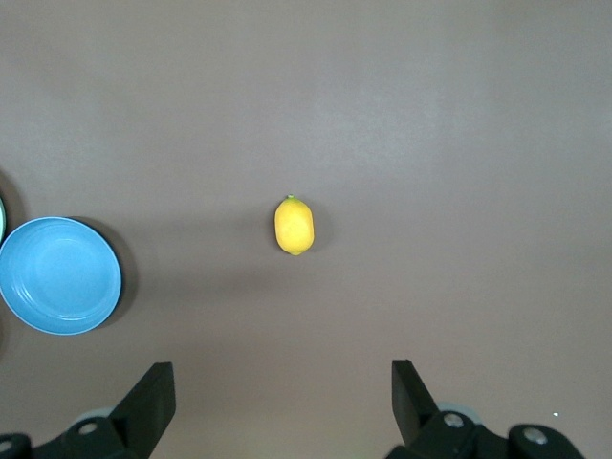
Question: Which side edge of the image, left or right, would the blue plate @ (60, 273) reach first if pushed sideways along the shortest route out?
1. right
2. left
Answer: 2

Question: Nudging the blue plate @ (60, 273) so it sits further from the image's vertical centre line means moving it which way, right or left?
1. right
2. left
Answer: 2

